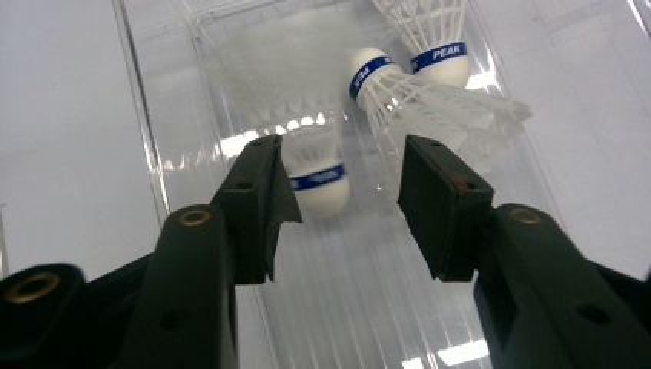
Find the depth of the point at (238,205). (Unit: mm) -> 86
